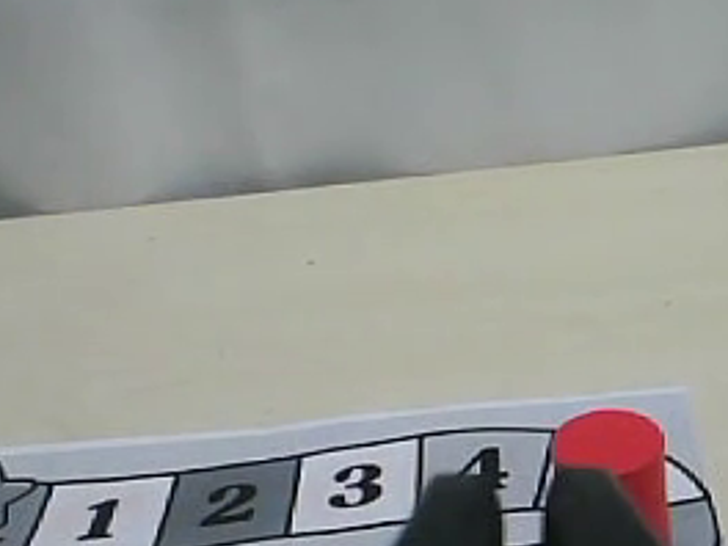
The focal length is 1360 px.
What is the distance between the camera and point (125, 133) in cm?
75.4

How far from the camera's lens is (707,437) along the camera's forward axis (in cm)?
48.4

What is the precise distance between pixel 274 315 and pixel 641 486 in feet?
0.875

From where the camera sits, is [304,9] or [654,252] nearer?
[654,252]

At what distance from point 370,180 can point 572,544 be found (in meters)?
0.660

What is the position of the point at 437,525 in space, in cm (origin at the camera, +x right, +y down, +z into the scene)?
(0.6, 1.9, 10.4)

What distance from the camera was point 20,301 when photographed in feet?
2.210

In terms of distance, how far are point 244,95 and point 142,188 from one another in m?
0.083

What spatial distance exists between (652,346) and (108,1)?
348 millimetres

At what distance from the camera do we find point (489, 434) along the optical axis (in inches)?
19.93

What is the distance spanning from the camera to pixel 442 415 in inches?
20.60

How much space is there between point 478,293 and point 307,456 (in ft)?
0.432

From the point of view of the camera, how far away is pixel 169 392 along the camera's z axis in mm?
573

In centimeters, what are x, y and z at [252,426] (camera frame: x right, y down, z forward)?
(-4.3, 6.0, 53.9)

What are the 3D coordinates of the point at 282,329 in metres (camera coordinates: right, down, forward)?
(-0.036, 0.025, 0.605)

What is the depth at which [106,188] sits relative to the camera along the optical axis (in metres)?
0.772

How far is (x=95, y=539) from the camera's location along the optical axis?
1.618ft

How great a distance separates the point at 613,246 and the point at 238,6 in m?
0.237

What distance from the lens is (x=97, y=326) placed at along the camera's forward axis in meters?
0.636
